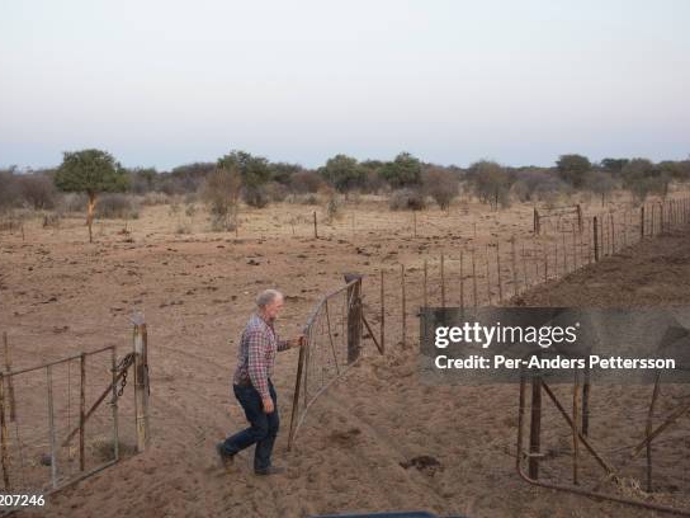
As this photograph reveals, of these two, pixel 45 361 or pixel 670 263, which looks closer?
pixel 45 361

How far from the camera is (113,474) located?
5988 millimetres

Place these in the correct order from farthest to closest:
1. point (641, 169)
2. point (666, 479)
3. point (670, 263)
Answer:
point (641, 169)
point (670, 263)
point (666, 479)

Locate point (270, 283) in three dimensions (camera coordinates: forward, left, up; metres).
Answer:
(15.49, 1.47, -0.49)

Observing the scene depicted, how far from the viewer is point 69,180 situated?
89.3 feet

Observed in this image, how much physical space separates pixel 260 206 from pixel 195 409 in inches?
1238

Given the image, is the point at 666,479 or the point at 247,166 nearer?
the point at 666,479

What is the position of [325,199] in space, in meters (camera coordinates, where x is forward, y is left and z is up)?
(41.29, 1.04, 3.13)

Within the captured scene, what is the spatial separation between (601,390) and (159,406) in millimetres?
4381

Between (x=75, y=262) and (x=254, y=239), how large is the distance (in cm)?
608

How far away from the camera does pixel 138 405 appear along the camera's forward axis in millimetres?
6515

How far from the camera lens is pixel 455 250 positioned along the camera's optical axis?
20278 mm

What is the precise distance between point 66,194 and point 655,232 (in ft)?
95.3

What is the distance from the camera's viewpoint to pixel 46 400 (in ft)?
26.7

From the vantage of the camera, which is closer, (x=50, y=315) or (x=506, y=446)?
(x=506, y=446)

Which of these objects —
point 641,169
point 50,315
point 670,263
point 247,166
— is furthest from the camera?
point 641,169

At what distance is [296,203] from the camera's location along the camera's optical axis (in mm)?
41924

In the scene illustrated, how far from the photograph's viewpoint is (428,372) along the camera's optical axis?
873cm

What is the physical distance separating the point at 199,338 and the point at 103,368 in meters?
1.83

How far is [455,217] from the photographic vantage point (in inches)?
1249

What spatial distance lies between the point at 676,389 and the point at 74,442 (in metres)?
5.53

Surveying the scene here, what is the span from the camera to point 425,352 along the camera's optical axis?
957 cm

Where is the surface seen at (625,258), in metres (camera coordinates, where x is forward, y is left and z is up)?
(17.13, -6.20, 0.01)
